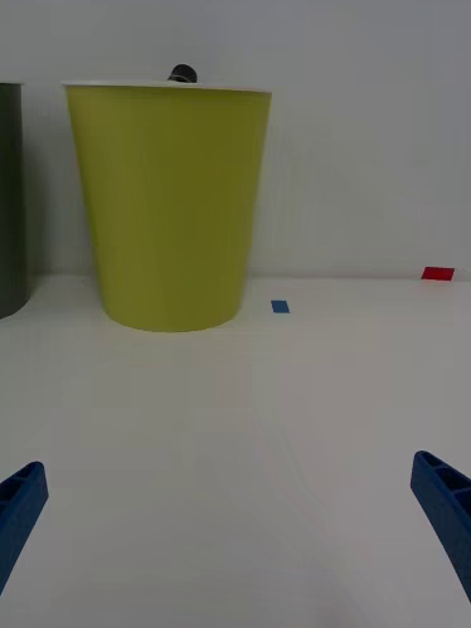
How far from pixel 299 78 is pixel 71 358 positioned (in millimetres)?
408

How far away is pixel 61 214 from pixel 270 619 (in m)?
0.539

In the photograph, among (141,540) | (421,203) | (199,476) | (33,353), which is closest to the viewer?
(141,540)

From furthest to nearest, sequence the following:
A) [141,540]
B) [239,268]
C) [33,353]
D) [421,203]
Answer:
[421,203], [239,268], [33,353], [141,540]

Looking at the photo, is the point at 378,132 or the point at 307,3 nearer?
the point at 307,3

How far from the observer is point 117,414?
0.369 m

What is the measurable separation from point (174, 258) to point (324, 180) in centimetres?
26.5

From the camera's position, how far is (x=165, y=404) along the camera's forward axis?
1.262 feet

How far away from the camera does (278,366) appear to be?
17.69 inches

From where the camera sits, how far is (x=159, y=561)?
0.826ft

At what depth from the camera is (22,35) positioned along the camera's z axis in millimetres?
538

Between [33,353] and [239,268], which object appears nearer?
[33,353]

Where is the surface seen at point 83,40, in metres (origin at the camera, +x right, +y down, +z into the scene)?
(-0.167, -0.301, 0.546)

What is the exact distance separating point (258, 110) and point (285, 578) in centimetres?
37.5

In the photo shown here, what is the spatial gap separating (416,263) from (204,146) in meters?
0.393

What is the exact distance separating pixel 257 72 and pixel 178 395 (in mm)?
394

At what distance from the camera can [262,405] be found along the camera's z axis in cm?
38.9

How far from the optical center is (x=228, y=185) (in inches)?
17.99

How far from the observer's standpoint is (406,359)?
0.474m

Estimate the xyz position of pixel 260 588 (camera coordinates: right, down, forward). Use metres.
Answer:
(0.012, 0.137, 0.241)

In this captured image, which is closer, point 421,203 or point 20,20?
point 20,20

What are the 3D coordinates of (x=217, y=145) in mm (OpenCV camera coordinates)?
(-16, -146, 432)

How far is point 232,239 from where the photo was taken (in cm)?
49.2
